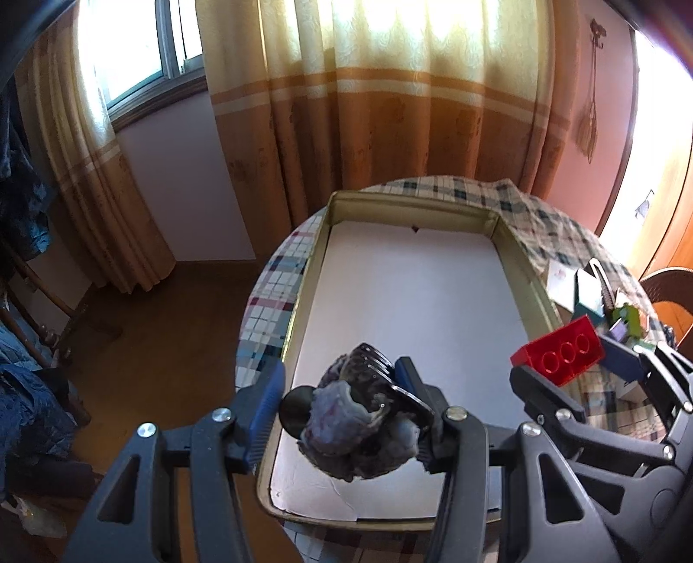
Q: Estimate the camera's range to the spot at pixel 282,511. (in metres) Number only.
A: 0.102
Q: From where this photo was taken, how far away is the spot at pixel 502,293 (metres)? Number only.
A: 0.222
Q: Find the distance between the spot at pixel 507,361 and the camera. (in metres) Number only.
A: 0.176
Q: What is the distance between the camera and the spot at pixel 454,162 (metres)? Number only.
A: 0.578
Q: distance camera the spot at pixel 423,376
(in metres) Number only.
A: 0.176
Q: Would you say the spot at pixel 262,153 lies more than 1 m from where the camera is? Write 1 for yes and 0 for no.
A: 0
